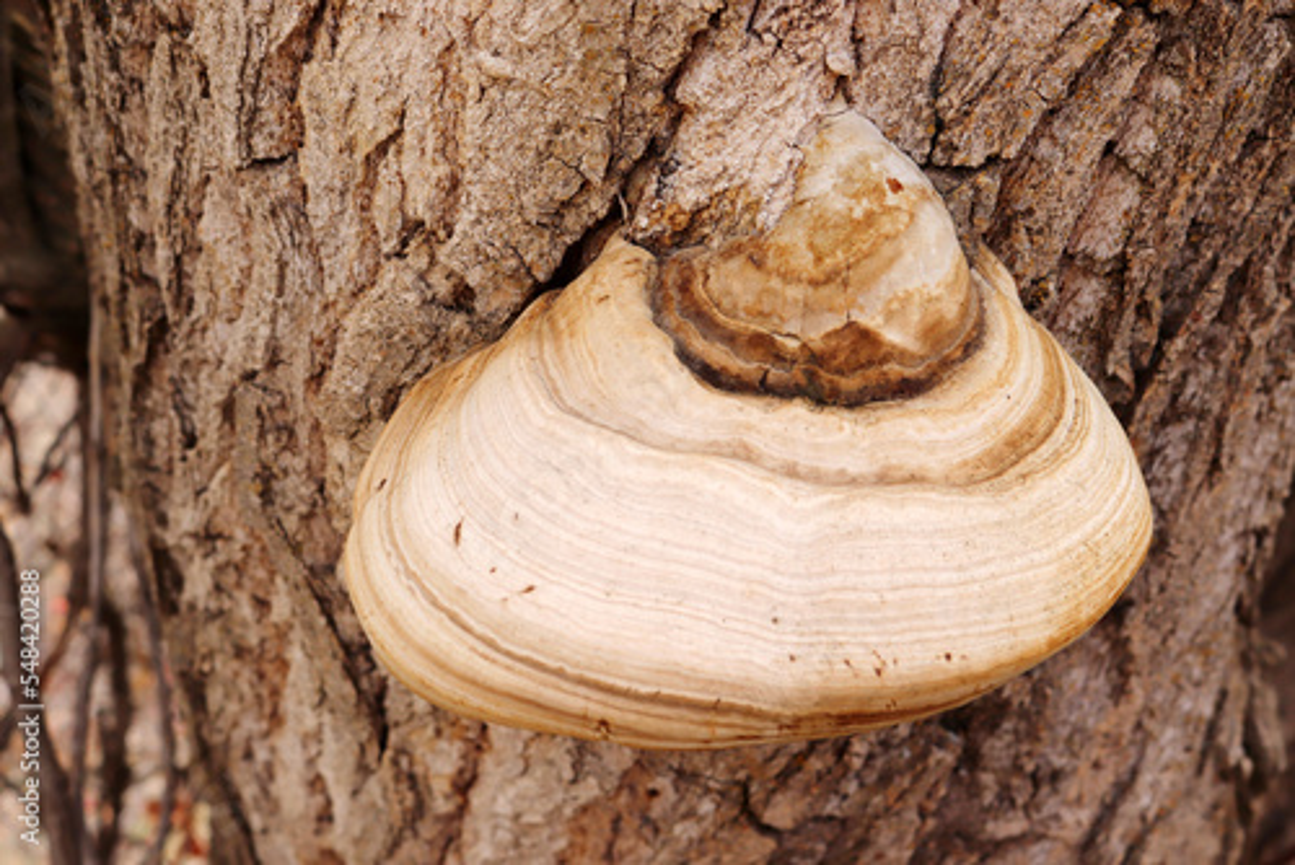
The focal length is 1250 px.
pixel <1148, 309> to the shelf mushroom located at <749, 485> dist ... 19.1cm
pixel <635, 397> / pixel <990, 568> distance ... 9.5cm
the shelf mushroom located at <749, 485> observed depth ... 29.9cm
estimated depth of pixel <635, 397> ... 31.3cm
